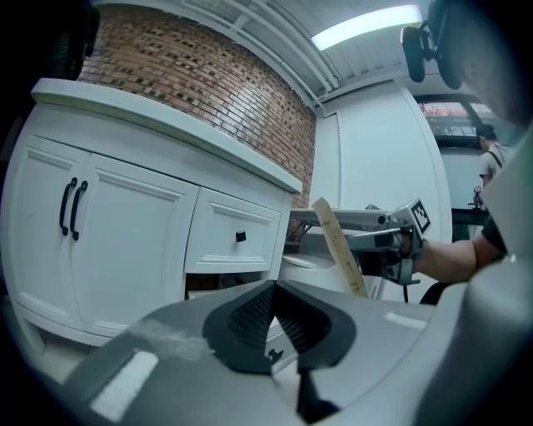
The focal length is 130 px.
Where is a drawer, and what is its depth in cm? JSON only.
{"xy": [221, 215], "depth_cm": 33.1}
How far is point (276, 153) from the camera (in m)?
1.07
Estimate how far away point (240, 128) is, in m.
0.83
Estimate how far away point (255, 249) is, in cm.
40.6
